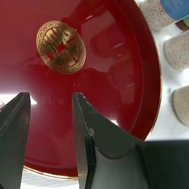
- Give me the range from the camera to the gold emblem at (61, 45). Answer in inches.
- 12.7 in.
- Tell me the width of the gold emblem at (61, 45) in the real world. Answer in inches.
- 2.8 in.
